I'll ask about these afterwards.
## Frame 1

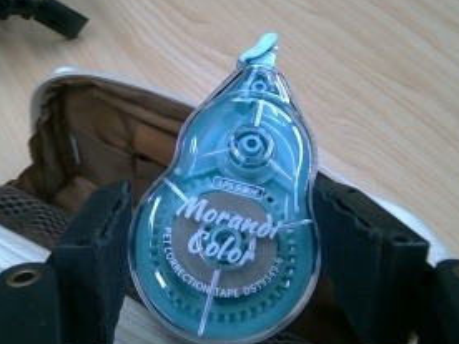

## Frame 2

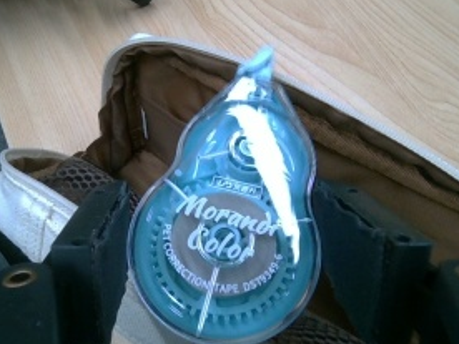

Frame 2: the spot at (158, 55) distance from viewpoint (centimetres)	16
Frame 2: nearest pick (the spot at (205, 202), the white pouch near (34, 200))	spot at (205, 202)
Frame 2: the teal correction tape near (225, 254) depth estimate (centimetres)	8
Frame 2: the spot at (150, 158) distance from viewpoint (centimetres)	23
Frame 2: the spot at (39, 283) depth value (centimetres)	6
